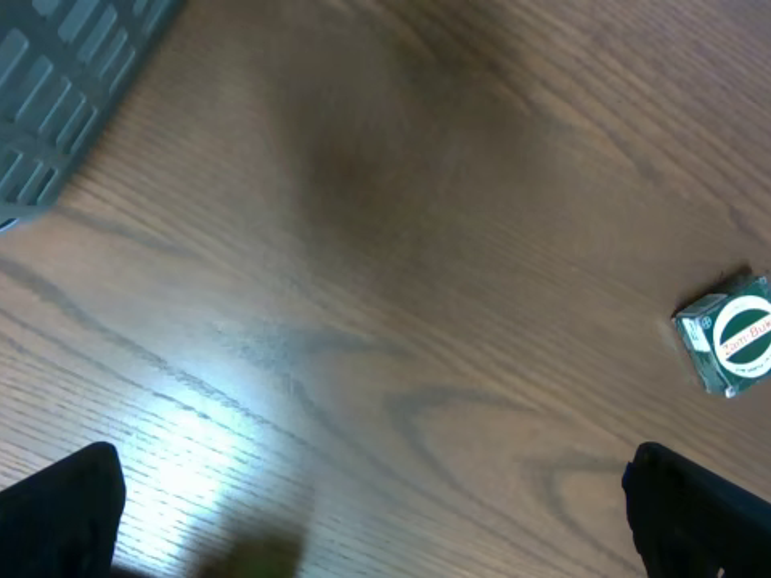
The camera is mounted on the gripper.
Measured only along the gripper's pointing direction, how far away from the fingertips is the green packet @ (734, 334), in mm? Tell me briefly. 232 mm.
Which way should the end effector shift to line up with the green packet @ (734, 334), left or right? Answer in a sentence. It's right for the green packet @ (734, 334).
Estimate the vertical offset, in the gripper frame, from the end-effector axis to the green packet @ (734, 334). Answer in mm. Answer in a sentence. It's 110 mm down.
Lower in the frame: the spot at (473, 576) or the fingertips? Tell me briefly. In the frame, the spot at (473, 576) appears lower than the fingertips.
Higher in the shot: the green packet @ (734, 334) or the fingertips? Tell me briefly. The green packet @ (734, 334) is higher in the shot.
